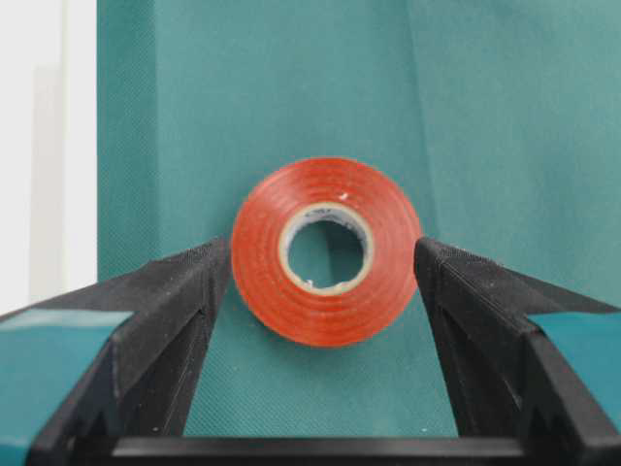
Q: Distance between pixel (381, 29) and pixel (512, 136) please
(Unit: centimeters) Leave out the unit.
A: 7.5
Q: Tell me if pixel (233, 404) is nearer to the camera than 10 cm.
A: nope
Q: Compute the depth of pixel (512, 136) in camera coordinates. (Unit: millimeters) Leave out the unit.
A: 265
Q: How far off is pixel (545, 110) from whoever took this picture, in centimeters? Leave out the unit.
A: 26.8
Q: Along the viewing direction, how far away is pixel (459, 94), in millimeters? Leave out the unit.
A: 270
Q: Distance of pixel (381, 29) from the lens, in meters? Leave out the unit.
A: 0.279
